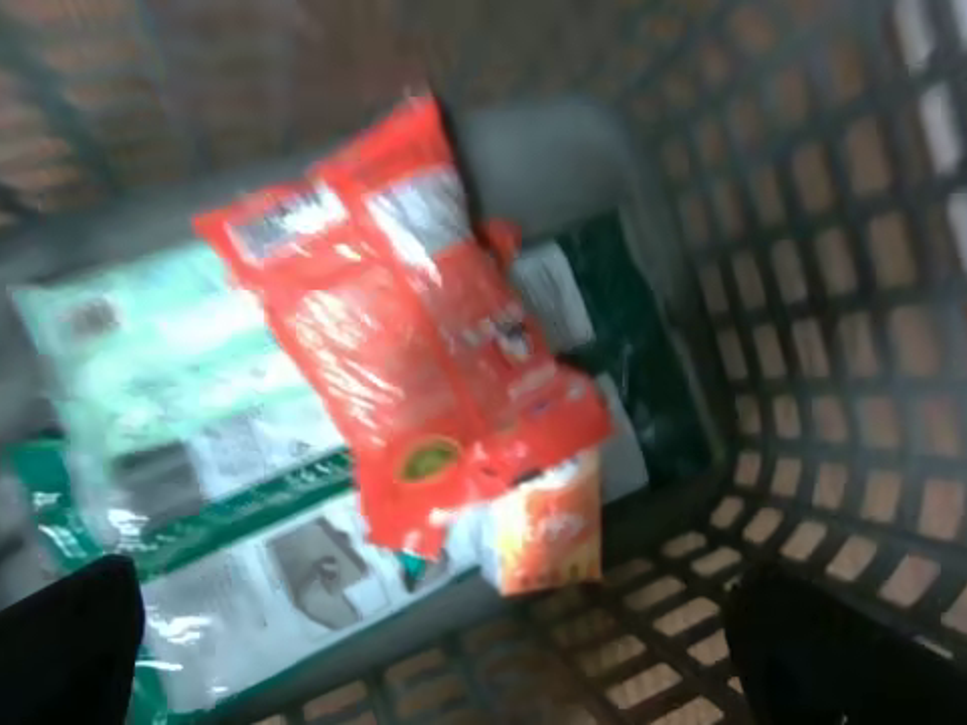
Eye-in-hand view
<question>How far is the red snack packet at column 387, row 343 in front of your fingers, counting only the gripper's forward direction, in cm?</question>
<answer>About 16.3 cm, forward only.</answer>
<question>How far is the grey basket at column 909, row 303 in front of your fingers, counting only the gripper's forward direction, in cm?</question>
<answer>About 15.1 cm, forward only.</answer>
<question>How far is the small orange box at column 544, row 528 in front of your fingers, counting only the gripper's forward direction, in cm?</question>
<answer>About 15.6 cm, forward only.</answer>
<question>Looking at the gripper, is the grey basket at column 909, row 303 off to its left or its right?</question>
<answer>The grey basket at column 909, row 303? right.</answer>
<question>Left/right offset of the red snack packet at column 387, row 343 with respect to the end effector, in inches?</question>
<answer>About 0.6 in to the left, I think.</answer>
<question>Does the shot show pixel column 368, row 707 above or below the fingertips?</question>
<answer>In the shot, pixel column 368, row 707 is below the fingertips.</answer>
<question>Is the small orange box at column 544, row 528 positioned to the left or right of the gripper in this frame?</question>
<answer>Pretty sure it's right.</answer>
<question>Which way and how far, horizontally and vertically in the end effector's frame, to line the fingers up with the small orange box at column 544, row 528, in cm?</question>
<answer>It's 5.1 cm to the right and 12.0 cm down in the gripper's frame.</answer>
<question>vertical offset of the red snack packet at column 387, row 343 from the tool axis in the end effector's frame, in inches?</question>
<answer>The TCP, moving up or down in gripper coordinates to center on the red snack packet at column 387, row 343, needs to go 1.3 in down.</answer>
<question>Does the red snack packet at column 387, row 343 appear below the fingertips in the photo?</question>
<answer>No.</answer>
